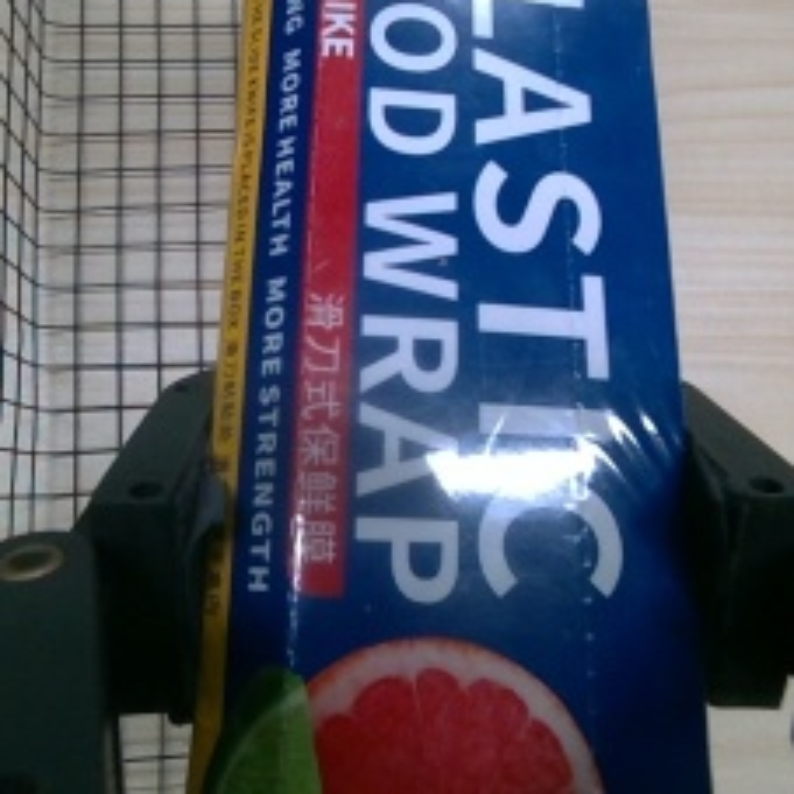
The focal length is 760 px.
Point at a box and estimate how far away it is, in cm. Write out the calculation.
Location: (466, 306)
Opposite edges: (246, 374), (676, 374)
Apparent size = 676 - 246 = 430 px
Real size ~ 4.7 cm
Depth = focal length * real size / apparent size = 760 * 4.7 / 430 = 8.3 cm
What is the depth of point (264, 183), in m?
0.087
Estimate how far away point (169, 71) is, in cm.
25.8
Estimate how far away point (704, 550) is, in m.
0.077
